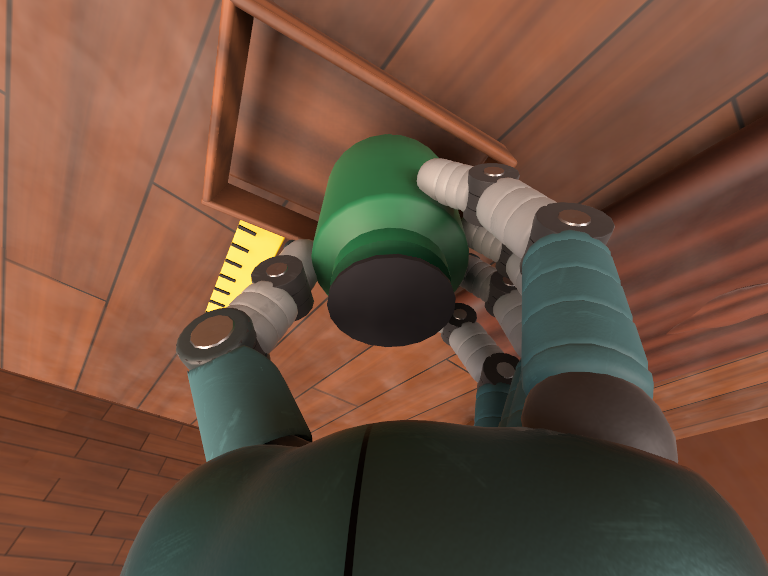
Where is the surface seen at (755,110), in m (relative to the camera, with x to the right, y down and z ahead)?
(0.218, -0.104, 0.179)

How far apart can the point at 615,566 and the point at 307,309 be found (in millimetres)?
117

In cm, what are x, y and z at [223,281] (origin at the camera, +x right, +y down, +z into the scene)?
(-14.7, -0.6, 27.8)

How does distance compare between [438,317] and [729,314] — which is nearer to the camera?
[438,317]

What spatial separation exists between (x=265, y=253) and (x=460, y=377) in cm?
27.4

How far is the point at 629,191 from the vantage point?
0.703 feet

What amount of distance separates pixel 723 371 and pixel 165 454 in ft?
5.047

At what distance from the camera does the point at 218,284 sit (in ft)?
0.922

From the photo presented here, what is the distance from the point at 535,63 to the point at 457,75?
0.042 metres

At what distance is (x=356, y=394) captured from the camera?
0.420 m

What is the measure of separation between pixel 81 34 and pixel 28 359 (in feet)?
1.381

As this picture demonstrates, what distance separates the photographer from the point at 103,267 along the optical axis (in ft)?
0.900

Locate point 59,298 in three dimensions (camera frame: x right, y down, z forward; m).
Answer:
(-0.323, 0.010, 0.303)

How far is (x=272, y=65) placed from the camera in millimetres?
165

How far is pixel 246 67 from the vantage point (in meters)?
0.166

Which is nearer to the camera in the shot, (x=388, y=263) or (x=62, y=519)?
(x=388, y=263)

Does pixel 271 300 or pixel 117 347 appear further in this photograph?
pixel 117 347

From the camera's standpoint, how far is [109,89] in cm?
18.0

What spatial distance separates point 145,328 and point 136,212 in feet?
0.516

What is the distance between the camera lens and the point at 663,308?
0.802ft

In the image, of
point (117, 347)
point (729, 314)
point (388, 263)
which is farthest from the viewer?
point (117, 347)

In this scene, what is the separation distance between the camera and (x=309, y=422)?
19.08 inches

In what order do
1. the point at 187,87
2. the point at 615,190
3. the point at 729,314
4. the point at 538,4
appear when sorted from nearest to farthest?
the point at 538,4 < the point at 187,87 < the point at 615,190 < the point at 729,314
